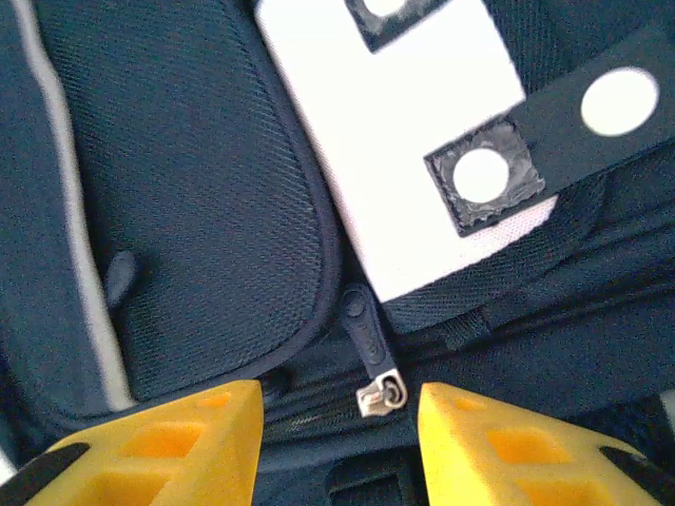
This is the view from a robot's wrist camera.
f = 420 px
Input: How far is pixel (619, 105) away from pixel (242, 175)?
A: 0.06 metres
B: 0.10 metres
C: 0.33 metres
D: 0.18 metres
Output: B
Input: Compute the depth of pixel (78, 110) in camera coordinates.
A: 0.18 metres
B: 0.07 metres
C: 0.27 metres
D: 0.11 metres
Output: A
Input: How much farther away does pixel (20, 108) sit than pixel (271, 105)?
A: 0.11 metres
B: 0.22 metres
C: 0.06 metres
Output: C
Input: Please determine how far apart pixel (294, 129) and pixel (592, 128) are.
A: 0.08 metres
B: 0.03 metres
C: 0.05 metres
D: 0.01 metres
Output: A
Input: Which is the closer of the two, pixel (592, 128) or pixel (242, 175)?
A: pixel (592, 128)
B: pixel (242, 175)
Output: A
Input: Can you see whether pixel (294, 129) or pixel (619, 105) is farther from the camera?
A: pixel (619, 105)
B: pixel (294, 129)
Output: B
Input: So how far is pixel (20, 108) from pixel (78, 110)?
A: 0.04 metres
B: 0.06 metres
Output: A
